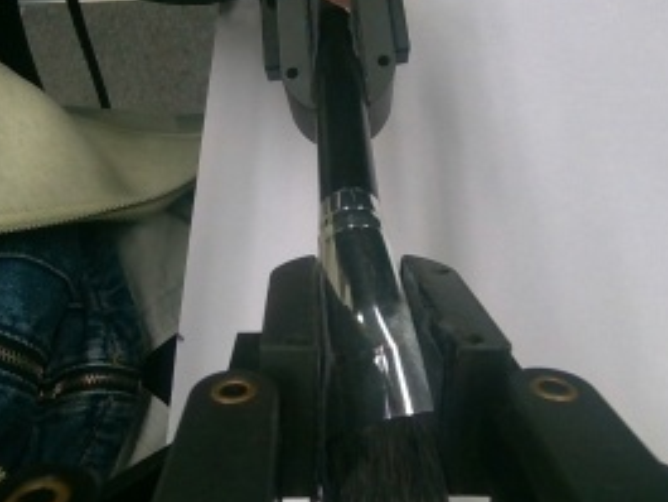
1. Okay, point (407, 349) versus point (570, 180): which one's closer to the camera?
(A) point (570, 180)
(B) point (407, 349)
(B) point (407, 349)
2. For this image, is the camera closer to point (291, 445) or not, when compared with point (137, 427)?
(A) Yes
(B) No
(A) Yes
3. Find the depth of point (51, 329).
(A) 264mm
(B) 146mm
(A) 264mm
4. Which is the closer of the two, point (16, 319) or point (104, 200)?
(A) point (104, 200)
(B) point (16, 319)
(B) point (16, 319)
